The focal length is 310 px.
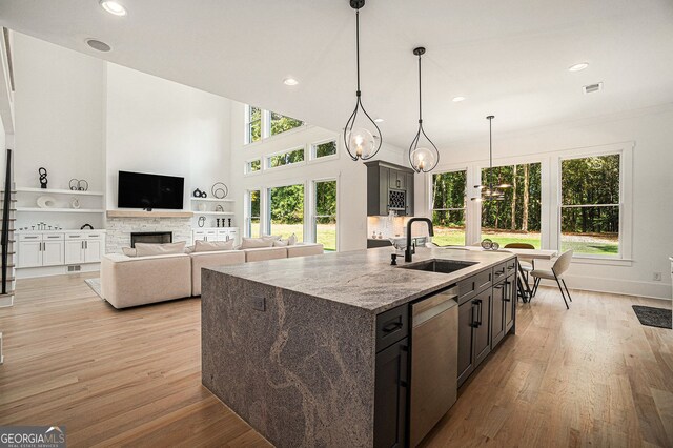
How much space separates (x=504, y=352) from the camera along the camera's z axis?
2910 mm

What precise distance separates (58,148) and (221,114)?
15.7ft

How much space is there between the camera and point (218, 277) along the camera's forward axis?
2.11 metres

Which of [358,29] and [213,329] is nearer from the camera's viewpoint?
[213,329]

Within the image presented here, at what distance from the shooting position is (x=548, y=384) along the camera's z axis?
2.35m

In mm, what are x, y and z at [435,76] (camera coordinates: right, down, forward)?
(1222, -1817, 3799)

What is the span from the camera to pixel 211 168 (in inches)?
416

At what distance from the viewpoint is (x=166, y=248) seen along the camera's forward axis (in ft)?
15.2

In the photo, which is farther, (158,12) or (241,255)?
(241,255)

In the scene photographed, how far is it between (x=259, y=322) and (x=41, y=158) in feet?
28.4

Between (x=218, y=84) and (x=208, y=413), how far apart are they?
3703mm

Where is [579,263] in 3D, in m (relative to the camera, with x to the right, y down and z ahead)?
(4.38, 0.71, 5.56)

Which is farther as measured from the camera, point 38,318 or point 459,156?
point 459,156

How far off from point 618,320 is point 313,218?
6.31 m

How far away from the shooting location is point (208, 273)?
7.21 ft

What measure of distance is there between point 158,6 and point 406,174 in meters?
5.78

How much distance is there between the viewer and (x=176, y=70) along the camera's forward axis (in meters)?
3.60

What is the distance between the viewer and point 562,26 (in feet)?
9.19

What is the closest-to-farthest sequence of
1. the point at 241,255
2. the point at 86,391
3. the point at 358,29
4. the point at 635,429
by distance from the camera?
the point at 635,429 < the point at 86,391 < the point at 358,29 < the point at 241,255

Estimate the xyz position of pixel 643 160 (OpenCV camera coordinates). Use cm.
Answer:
(493, -102, 497)

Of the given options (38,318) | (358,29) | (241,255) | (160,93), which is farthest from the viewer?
(160,93)

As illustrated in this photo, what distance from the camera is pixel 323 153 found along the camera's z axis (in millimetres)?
8148

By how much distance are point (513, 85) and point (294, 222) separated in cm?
635
